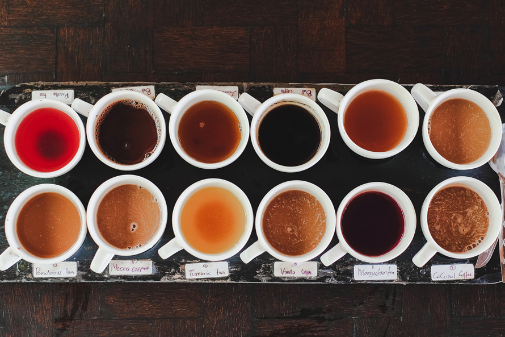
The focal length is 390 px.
what is distance between the white ceramic cup at (366, 86) and the red drink at (46, 140)
Reply in plain English.
Just about 26.3 centimetres.

The spot at pixel (163, 55) and the cup rim at (16, 213): which of them is farther from the lens? Reply in plain English.
That would be the spot at pixel (163, 55).

quick q: the light brown coffee at (458, 219) under 60 centimetres from the cam?
yes

